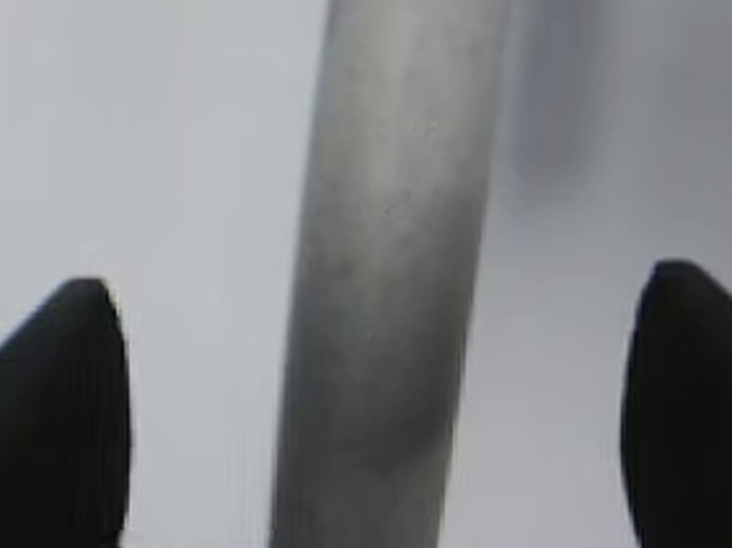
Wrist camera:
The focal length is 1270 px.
Point (557, 208) is how far from the camera in cm?
=> It's roughly 28 cm from the lens.
Kindly provide the distance between point (565, 311) and point (153, 252). Report lengths in cm.
=> My estimate is 10 cm.
How far apart are point (78, 16) and point (412, 355) in real space, point to point in cm?
=> Around 16 cm, point to point.
